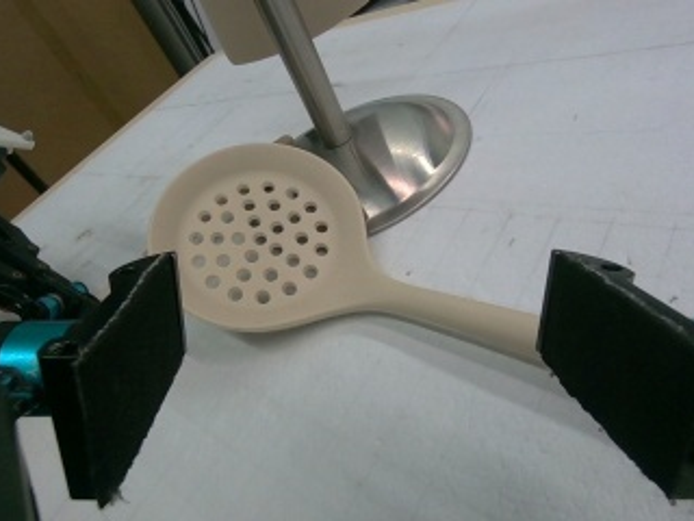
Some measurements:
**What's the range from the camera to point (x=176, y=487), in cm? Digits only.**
17.4

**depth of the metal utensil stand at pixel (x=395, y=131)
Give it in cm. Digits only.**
27.1

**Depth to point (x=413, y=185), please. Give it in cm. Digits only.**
23.9

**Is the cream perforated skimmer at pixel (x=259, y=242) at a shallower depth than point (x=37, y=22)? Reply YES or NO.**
YES

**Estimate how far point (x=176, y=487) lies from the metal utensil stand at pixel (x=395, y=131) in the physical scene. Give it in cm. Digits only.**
20.9

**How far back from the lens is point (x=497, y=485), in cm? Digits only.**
13.6

